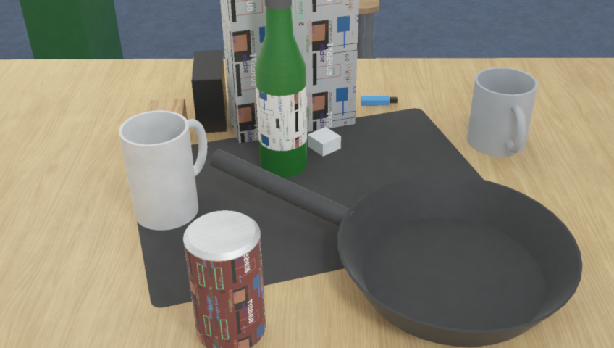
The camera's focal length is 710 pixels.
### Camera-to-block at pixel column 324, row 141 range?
Its depth is about 92.3 cm.

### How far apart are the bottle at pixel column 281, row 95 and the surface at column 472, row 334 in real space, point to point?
~35.2 cm

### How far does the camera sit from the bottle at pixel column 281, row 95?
Around 82.3 cm.

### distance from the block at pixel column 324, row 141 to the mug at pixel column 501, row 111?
roughly 22.6 cm

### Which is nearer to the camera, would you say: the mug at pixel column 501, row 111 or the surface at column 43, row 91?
The mug at pixel column 501, row 111, I think.

